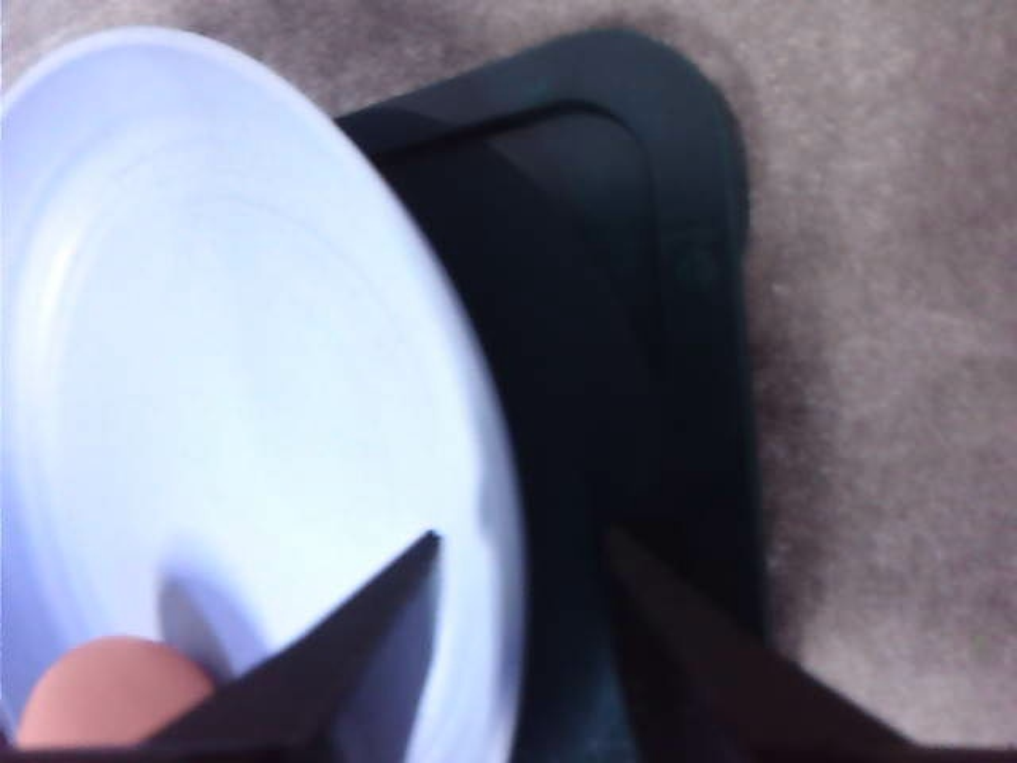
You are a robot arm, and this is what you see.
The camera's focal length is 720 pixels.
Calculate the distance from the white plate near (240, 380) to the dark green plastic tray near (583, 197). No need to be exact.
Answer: Roughly 9 cm.
